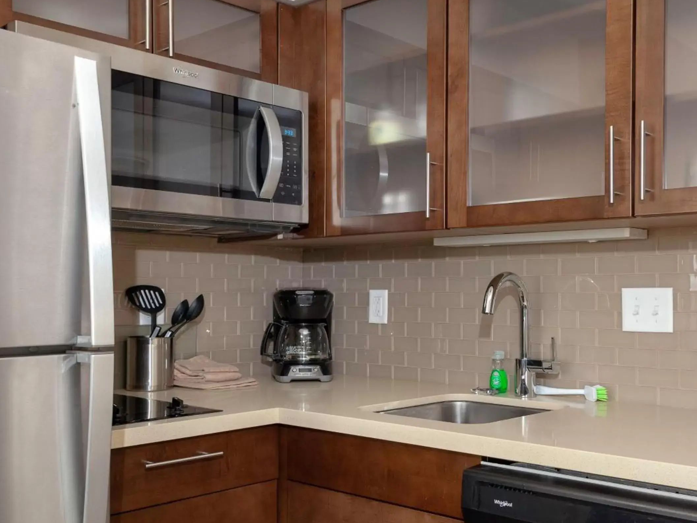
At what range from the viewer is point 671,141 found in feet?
5.82

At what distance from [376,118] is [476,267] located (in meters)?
0.57

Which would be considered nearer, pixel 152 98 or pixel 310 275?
pixel 152 98

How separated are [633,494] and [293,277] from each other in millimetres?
1778

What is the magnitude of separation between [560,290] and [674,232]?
1.22ft

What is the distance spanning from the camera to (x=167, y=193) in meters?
2.21

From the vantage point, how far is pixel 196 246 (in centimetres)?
274

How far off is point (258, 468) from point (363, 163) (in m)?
0.94

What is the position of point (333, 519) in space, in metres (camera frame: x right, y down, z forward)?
(-0.04, 0.64, 2.00)

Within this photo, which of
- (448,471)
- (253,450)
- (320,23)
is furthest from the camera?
(320,23)

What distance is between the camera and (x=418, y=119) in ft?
7.46

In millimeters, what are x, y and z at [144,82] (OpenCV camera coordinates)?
(-552, -485, 2167)

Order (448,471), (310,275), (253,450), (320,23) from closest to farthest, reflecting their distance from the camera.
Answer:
1. (448,471)
2. (253,450)
3. (320,23)
4. (310,275)

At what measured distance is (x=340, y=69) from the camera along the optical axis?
2489mm

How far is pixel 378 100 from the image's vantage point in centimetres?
238

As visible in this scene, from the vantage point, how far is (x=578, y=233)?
215 cm

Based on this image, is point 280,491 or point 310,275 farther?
point 310,275

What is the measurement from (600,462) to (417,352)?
1.20 meters

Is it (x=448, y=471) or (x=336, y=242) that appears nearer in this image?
(x=448, y=471)

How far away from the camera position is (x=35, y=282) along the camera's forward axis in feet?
4.92

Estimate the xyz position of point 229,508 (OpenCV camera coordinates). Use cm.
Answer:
(-30, 62, 203)

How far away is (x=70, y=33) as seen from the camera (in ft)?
6.79

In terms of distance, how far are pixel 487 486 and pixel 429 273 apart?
1.09 m
